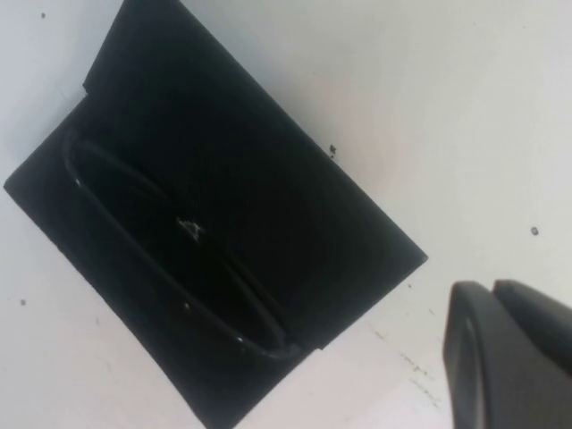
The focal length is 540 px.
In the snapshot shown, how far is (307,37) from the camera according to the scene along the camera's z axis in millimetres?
295

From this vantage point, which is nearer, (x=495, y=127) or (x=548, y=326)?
(x=548, y=326)

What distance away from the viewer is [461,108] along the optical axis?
272 mm

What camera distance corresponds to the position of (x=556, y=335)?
8.4 cm

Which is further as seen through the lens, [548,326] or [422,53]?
[422,53]

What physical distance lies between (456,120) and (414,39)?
48 mm

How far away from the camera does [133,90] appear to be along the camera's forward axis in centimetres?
25.4

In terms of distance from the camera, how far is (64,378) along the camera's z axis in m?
0.312

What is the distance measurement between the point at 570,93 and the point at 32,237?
0.301 meters

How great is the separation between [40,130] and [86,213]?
0.305 feet

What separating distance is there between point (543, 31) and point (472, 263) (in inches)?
4.60

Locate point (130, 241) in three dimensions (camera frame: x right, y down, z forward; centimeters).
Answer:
(-7.4, 0.8, 26.2)

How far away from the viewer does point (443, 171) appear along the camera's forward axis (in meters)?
0.272

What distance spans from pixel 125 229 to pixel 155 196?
0.070ft

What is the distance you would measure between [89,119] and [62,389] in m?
0.155

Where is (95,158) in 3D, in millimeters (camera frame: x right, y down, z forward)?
(-92, -33, 267)

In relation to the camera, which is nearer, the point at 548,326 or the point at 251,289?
the point at 548,326

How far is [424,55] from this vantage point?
0.916 feet

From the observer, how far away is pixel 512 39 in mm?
267

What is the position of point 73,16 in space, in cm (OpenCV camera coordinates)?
(-12.5, -12.4, 32.4)

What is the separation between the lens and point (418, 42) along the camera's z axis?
0.280 m
